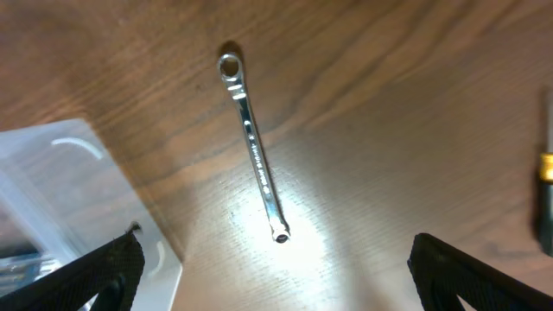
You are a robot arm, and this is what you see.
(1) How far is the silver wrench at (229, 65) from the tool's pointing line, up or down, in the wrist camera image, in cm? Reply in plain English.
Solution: Around 4.5 cm up, I think.
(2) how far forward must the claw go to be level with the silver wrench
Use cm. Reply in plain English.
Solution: Roughly 14.7 cm ahead of the tips.
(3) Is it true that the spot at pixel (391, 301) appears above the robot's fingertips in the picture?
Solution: No.
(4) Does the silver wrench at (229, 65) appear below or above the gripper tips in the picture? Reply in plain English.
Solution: In the picture, the silver wrench at (229, 65) is above the gripper tips.
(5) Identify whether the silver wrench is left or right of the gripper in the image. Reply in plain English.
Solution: For the silver wrench, it's left.
